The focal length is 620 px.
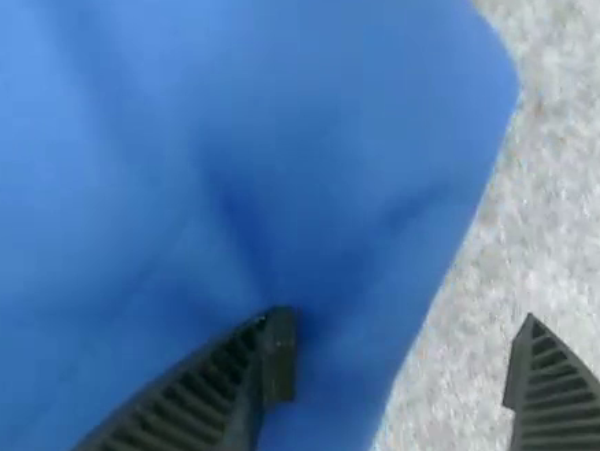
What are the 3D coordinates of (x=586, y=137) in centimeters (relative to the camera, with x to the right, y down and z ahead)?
(9.4, -2.9, 19.8)

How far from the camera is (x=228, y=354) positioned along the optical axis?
114mm

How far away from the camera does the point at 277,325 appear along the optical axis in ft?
0.408

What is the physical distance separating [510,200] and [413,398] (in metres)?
0.068

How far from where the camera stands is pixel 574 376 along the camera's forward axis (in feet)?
0.337

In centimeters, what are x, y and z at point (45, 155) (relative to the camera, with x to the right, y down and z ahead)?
(-5.3, -1.5, 13.1)

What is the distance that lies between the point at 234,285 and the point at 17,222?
4.7cm

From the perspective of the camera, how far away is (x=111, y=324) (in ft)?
0.450

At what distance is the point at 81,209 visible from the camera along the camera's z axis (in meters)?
0.133

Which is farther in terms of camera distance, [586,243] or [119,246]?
[586,243]

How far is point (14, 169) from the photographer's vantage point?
0.130 m

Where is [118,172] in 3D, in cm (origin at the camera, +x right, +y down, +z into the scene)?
(-3.9, -1.1, 13.4)

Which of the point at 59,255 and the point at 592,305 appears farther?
the point at 592,305

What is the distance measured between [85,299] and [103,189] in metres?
0.024

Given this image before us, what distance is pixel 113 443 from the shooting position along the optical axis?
0.089 metres

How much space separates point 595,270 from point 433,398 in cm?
7.0

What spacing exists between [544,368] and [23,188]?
10.7 cm

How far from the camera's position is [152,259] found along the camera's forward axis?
0.449ft

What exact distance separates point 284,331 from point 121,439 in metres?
0.041

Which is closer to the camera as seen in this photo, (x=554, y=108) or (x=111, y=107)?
(x=111, y=107)

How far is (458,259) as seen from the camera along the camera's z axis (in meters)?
0.188
